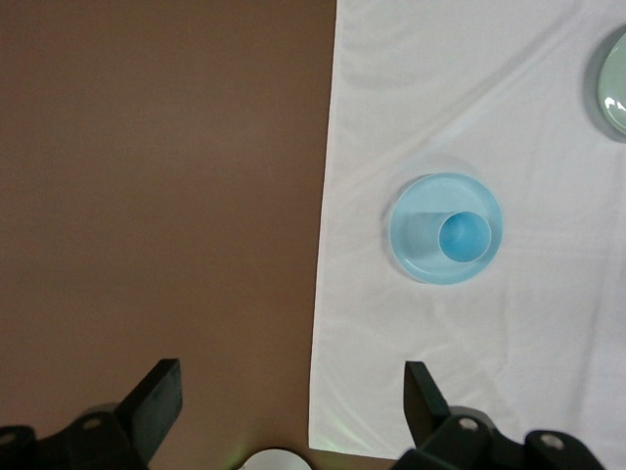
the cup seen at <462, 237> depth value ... 60.5 cm
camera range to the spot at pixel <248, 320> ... 66.8 cm
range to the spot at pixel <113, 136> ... 62.7 cm
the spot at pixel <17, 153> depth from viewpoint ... 63.6 cm
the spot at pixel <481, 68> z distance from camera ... 59.0 cm
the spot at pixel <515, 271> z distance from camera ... 63.8 cm
